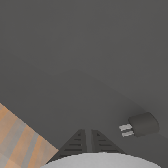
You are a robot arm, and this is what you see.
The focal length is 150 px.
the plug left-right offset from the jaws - Right 0.089 metres.
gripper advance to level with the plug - 0.096 metres.
